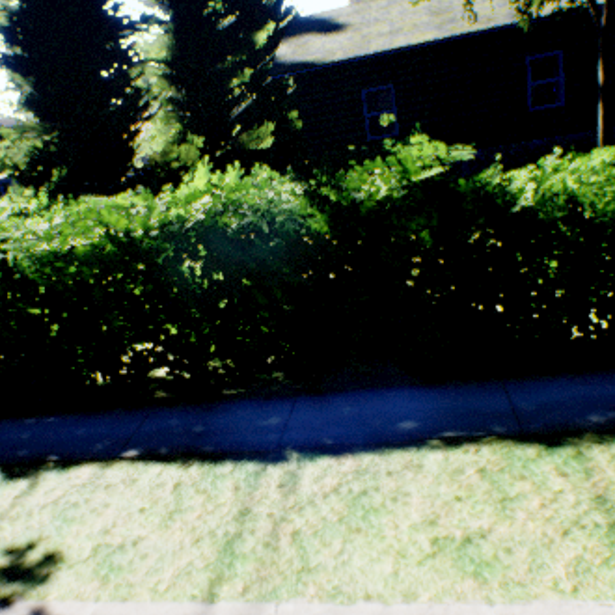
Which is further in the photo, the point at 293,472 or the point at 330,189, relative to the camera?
the point at 330,189

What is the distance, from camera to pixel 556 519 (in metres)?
4.22

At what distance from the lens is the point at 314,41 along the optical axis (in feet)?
67.5

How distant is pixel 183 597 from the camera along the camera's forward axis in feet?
13.2

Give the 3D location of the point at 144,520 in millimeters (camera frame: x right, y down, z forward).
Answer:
(-1390, 1822, 4933)

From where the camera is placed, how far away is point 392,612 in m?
3.64

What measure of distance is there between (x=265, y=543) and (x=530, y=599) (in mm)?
1855

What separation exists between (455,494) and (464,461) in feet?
1.54

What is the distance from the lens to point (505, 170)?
19.5 m

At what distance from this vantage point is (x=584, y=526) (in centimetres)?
411

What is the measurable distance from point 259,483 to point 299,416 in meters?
1.22

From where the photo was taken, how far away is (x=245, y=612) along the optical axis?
3.81 m

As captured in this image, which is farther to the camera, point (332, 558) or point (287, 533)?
point (287, 533)

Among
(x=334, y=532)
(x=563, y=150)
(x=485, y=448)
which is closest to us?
(x=334, y=532)

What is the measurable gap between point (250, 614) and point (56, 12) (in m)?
12.4

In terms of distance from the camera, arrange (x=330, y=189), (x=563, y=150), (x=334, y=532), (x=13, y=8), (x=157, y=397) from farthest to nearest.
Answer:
1. (x=563, y=150)
2. (x=13, y=8)
3. (x=157, y=397)
4. (x=330, y=189)
5. (x=334, y=532)

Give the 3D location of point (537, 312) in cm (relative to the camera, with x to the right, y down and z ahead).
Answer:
(234, 6, 623)

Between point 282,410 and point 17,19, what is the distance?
10.6 m

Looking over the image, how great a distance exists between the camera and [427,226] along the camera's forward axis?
6814mm

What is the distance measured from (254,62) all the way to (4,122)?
45.7 m

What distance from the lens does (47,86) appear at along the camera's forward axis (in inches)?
513

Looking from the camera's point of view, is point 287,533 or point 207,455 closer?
point 287,533

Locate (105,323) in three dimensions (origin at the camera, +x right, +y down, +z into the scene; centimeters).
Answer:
(-237, 20, 684)
